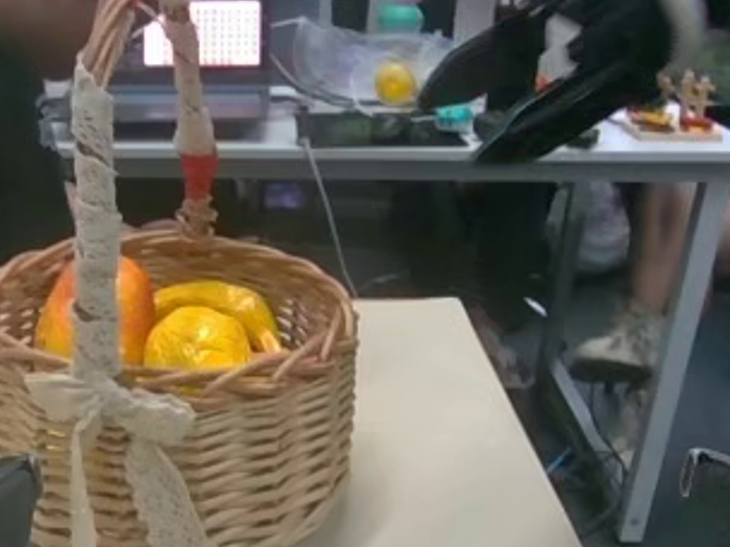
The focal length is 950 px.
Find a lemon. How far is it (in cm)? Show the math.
Location: (190, 339)
Opposite edges: (150, 337), (246, 337)
Size in pixels = 246 - 150 = 96 px
True size: about 4.7 cm
Depth = focal length * true size / size in pixels = 950 * 4.7 / 96 = 46.5 cm
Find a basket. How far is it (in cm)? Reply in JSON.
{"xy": [178, 473], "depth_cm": 37.7}
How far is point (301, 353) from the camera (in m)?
0.391
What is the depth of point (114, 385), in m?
0.341
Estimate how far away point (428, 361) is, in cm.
61.2
